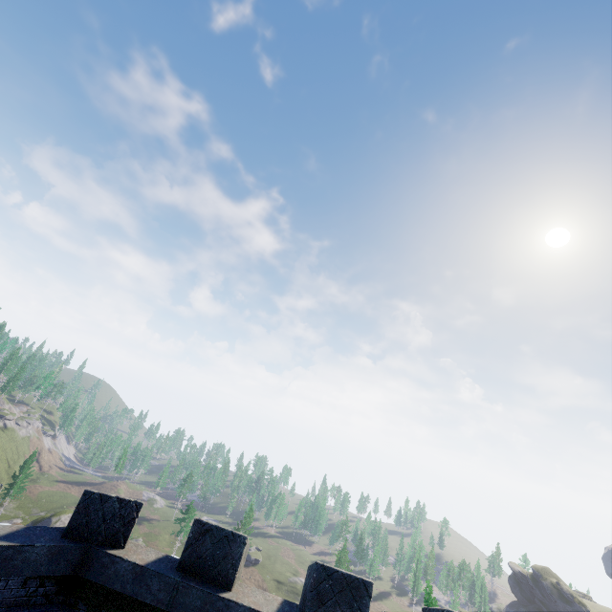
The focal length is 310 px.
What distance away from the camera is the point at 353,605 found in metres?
6.69

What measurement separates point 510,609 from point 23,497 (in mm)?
120125

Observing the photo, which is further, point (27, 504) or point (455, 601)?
point (455, 601)

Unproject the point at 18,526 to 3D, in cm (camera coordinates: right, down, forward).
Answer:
(-625, 480, 666)

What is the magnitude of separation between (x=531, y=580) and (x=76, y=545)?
110447mm

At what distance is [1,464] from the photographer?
7544cm

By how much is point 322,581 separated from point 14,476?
90515mm

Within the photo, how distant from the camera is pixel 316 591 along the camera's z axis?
6777 mm

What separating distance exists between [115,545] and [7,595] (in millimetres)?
1784

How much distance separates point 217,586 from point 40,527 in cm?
420

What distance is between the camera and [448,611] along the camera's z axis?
6676 millimetres

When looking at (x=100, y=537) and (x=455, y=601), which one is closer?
(x=100, y=537)

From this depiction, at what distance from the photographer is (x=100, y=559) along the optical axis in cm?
671

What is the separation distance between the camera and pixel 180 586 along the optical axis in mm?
6543

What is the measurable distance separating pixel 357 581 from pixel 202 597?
132 inches

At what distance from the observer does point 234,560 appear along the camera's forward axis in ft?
22.9

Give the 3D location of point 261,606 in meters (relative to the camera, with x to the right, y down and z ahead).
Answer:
(-0.96, 6.47, 6.58)

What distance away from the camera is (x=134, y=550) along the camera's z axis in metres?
7.20

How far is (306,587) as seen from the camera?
7.29 metres

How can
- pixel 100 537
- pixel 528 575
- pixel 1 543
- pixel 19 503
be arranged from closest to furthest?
1. pixel 1 543
2. pixel 100 537
3. pixel 19 503
4. pixel 528 575

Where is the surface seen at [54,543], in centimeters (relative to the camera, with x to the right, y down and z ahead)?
(-531, 501, 645)

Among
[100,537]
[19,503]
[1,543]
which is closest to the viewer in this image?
[1,543]

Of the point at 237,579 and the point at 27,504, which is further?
the point at 27,504
